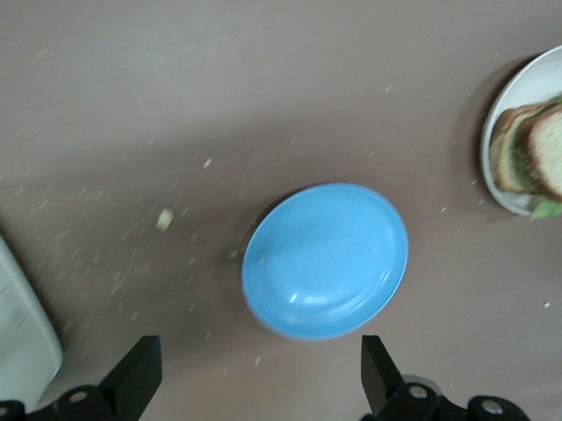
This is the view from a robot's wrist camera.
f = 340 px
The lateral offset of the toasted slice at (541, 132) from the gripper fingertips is 11.2 inches to the right.
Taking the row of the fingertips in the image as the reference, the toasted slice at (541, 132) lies above it.
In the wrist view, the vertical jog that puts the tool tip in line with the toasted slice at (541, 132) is 5.2 inches up.
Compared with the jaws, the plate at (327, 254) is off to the right.
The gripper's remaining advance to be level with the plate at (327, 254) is 9.7 inches.
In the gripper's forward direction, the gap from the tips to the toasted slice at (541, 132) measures 8.2 inches.
